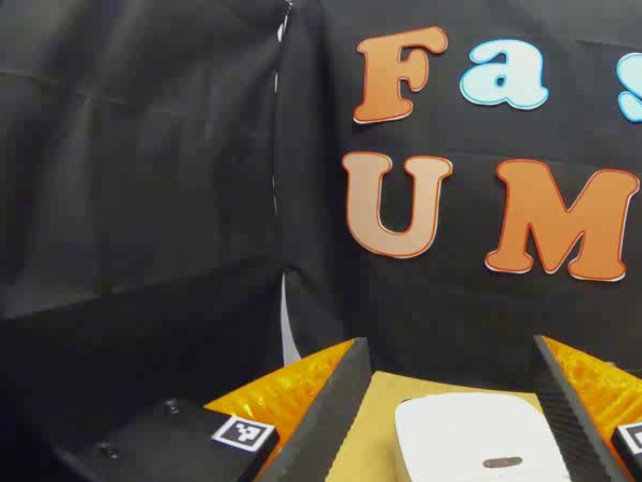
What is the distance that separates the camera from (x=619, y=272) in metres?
0.58

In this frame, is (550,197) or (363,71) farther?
(363,71)

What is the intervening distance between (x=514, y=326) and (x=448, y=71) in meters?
0.79

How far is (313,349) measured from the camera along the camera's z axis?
1166 mm

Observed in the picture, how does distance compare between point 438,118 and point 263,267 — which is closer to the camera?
point 438,118

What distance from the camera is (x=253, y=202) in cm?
102.1

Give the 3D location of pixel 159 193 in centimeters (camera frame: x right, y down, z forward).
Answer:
(-38.0, -10.2, 72.2)

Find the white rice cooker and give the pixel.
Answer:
(479, 464)

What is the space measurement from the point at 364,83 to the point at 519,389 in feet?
3.60

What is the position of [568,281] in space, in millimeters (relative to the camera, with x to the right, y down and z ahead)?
(569, 129, 658)

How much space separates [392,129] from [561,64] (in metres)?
0.50

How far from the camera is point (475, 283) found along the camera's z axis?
2.608ft

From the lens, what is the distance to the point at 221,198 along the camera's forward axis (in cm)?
90.4

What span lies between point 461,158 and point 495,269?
12.97 inches

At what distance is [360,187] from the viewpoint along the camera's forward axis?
959 millimetres

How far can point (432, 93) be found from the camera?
0.80 metres

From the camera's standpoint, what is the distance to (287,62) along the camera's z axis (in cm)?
104.2

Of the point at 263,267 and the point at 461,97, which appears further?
the point at 263,267
